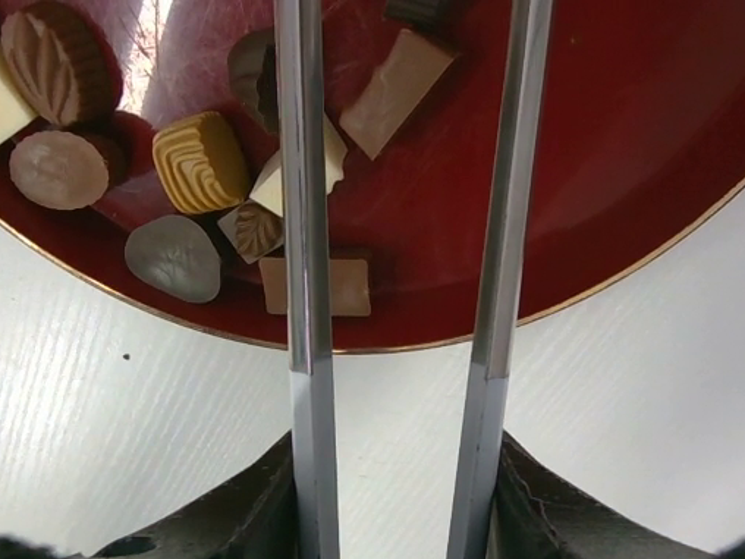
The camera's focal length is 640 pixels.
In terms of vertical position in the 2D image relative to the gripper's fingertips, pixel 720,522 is further down.
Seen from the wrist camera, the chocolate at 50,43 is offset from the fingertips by 4.0 in left.
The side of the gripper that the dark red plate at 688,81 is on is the right.
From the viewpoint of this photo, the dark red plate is 7.1 in away.
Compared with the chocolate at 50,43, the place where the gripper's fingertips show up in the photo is lower.
